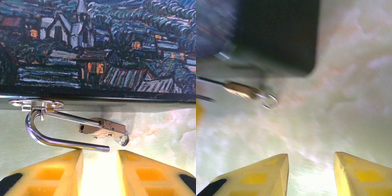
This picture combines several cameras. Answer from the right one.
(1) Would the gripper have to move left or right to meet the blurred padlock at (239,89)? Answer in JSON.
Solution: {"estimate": "left"}
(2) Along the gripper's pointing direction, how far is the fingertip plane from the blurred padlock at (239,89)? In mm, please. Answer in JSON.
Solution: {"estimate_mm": 83}
